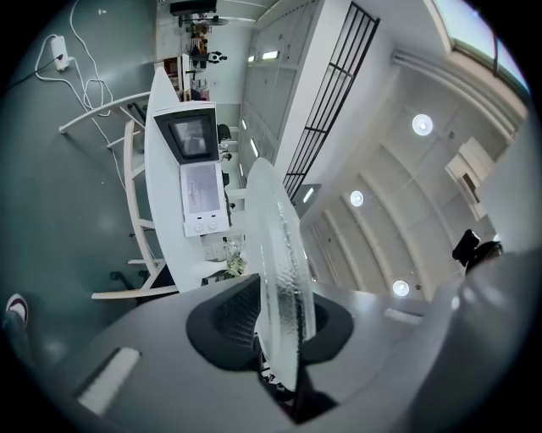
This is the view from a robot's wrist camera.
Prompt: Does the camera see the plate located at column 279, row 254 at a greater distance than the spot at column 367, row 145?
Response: No.

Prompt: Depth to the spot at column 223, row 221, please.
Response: Roughly 69.9cm.

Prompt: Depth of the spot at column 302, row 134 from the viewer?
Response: Roughly 273.7cm.

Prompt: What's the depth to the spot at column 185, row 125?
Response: Roughly 42.6cm.

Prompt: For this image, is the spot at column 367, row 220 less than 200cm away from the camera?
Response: No.

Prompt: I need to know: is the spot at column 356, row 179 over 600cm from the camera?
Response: No.

